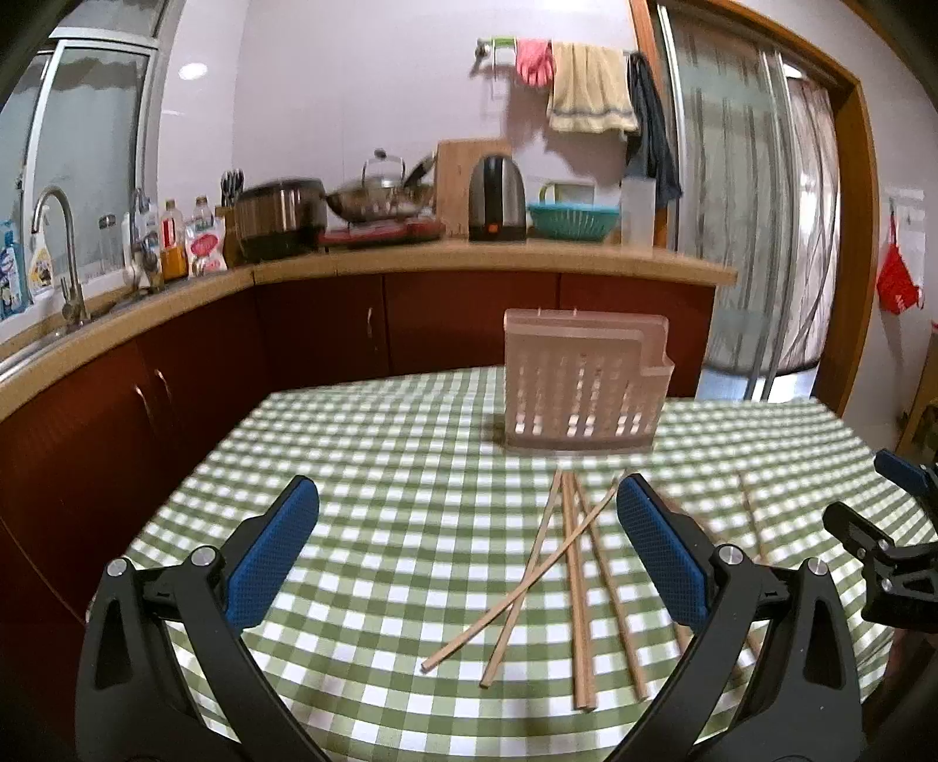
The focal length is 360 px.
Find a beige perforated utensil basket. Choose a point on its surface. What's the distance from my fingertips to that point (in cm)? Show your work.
Where the fingertips would meet: at (467, 472), depth ≈ 13.1 cm
Beige perforated utensil basket: at (587, 379), depth ≈ 34.4 cm
Ahead = object depth - fingertip depth = 34.4 - 13.1 = 21.3 cm
Right of the fingertips ≈ 11.8 cm
Down from the fingertips ≈ -3.4 cm
Total distance = √(ahead² + right² + down²) = √(21.3² + 11.8² + (-3.4)²) = 24.6 cm
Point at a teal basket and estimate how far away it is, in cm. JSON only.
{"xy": [558, 220], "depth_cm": 89.6}
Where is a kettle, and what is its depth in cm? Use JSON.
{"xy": [496, 189], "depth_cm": 74.8}
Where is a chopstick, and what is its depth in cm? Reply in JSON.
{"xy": [496, 657], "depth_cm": 18.2}
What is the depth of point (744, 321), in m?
1.32
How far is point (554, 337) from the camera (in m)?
0.33
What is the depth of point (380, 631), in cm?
20.1
